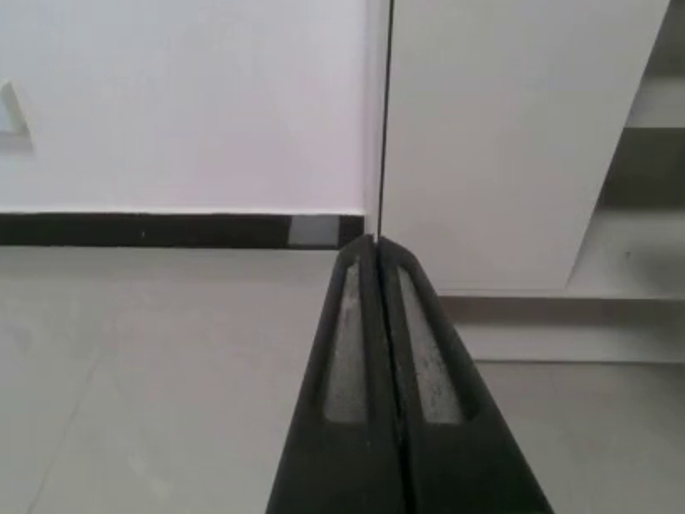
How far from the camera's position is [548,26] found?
0.473m

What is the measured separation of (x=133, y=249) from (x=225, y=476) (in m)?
0.445

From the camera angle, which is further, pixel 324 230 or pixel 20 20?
pixel 324 230

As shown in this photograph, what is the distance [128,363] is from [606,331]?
0.674 meters

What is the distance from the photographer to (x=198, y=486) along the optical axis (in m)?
0.616

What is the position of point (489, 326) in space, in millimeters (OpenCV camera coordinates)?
(205, 99, 769)

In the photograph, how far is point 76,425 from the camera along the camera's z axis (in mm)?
672

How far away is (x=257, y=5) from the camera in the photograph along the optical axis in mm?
703

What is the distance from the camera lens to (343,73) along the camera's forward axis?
75.2 cm

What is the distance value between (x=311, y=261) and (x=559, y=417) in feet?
1.417

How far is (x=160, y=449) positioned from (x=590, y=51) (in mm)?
624

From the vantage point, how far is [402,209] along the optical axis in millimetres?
586

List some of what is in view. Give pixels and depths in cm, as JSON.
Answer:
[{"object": "cabinet", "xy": [519, 123], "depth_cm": 52.8}]

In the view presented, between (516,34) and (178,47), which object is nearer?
(516,34)

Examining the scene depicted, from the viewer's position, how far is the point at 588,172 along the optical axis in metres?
0.562

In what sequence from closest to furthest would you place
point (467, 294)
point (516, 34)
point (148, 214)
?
point (516, 34) → point (467, 294) → point (148, 214)

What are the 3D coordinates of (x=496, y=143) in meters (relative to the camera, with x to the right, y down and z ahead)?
(0.149, -0.110, 0.541)

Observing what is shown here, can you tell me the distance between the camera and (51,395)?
2.302 feet
